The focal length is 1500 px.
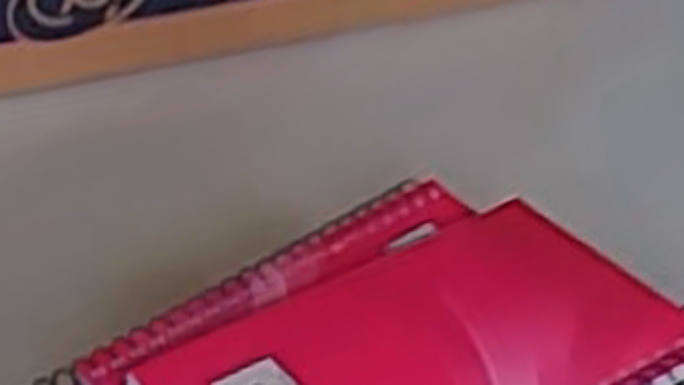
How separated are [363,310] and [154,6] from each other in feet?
0.867

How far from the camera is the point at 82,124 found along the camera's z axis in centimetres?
63.7

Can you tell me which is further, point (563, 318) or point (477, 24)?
point (477, 24)

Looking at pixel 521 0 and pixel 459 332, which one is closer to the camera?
pixel 459 332

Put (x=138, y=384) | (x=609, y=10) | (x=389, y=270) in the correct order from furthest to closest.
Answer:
(x=609, y=10), (x=389, y=270), (x=138, y=384)

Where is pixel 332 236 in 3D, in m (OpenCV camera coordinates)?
(-0.003, 0.013, 0.443)

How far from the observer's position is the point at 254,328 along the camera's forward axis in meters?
0.399

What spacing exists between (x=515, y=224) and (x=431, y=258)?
0.028m

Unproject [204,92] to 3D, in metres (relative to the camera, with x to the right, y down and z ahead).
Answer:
(-0.060, -0.044, 0.657)

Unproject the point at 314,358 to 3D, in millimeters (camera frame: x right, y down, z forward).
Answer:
(-7, 44, 397)

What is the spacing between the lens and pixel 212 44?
2.187 ft

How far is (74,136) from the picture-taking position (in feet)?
2.069

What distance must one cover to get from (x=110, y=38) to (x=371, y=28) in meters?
0.121

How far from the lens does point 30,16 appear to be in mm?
618

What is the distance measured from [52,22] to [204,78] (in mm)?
74

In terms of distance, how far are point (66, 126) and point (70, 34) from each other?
3.9cm

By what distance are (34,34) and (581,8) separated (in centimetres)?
24.8

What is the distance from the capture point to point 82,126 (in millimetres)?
636

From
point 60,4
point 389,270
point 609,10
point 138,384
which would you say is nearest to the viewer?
point 138,384

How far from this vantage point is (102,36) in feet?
2.103

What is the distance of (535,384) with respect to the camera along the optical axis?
38.4 centimetres

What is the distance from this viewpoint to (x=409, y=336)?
406mm

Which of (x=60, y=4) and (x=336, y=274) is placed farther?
(x=60, y=4)
